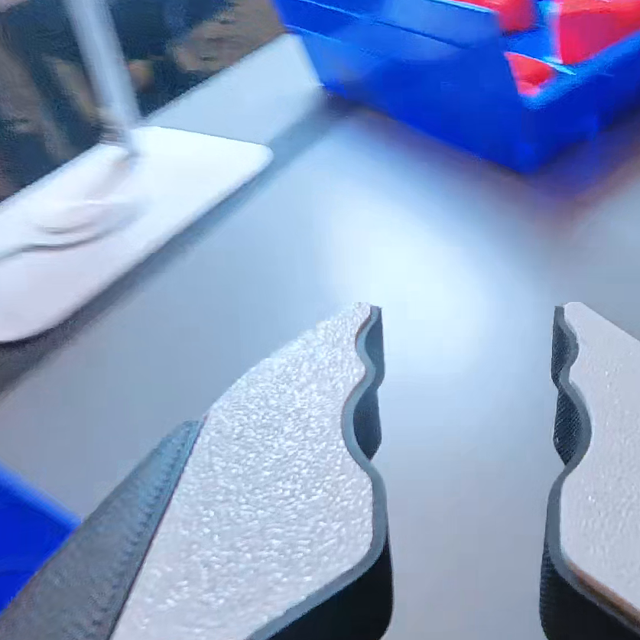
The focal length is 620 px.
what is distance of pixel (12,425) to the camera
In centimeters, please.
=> Roughly 35.2 cm from the viewpoint.
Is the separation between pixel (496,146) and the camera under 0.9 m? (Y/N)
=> Y.
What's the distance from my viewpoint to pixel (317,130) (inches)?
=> About 20.0 in.
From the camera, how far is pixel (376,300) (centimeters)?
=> Estimated at 33.4 cm.
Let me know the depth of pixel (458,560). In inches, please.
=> I'd estimate 8.4 in.
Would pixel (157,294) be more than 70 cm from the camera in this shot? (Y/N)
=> N.
